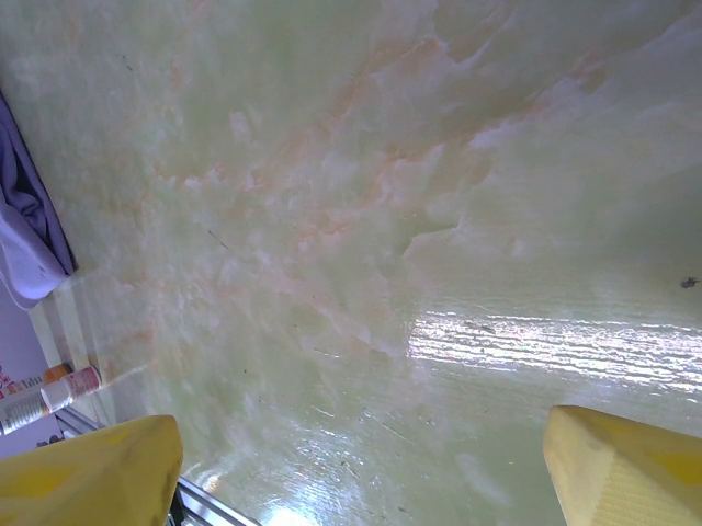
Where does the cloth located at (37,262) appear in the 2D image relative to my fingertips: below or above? above
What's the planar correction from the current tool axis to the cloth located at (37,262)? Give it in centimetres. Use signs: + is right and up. (-30.7, -9.8)
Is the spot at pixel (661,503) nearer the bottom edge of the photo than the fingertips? yes
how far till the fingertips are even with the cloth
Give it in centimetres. 30.1
